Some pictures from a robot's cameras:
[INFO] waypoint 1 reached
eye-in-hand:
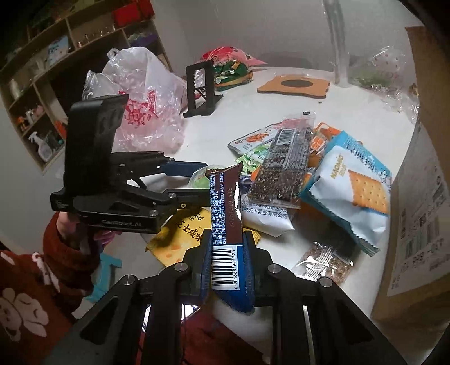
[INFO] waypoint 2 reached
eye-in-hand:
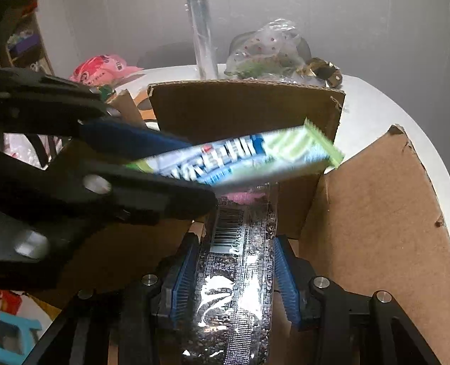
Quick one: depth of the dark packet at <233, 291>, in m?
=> 0.097 m
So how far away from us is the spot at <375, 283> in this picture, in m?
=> 0.074 m
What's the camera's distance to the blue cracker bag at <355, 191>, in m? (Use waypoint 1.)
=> 0.090 m
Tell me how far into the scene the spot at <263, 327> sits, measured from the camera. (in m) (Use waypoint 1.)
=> 0.101 m
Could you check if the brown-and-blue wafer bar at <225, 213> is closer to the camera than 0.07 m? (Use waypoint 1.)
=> No
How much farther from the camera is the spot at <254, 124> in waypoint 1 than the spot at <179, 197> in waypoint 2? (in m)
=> 0.213 m
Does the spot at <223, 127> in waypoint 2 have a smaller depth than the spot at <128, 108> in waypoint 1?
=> Yes
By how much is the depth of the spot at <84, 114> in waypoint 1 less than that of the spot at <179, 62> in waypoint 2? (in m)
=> 0.831 m
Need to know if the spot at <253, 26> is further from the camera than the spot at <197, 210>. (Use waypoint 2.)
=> Yes
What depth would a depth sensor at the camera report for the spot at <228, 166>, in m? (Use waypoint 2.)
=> 0.098 m
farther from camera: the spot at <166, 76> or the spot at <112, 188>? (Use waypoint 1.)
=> The spot at <166, 76>
